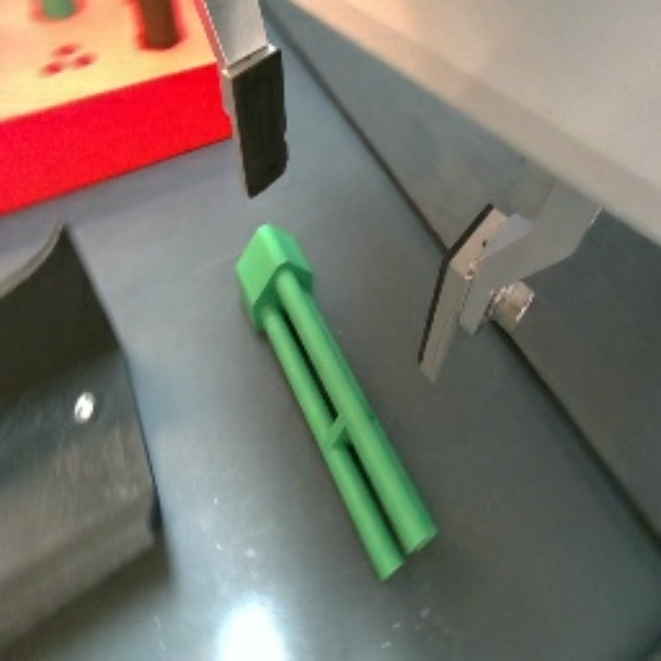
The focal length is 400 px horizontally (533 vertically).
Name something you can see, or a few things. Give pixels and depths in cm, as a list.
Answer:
- board (107, 132): 28.6 cm

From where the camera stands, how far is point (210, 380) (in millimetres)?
227

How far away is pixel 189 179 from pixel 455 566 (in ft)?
0.870

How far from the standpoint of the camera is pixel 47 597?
143 mm

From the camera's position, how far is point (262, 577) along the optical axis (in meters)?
0.182

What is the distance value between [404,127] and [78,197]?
0.805ft

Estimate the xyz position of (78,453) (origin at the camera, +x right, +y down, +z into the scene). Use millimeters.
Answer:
(-121, 46, 198)

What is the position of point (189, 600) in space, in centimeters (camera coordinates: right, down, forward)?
(-5.9, 8.9, 17.6)

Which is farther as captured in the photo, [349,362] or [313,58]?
[313,58]

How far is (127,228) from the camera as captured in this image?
0.282 m

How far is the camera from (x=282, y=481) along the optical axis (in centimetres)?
20.2

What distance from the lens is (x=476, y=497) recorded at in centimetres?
20.1

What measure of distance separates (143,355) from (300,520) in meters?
0.117

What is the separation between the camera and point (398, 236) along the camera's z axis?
0.286m

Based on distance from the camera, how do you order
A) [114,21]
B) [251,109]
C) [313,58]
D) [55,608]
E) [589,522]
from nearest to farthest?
[251,109], [55,608], [589,522], [114,21], [313,58]

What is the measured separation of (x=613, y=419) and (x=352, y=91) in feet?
0.865

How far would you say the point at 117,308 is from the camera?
9.80 inches

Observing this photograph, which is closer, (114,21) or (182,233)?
(182,233)
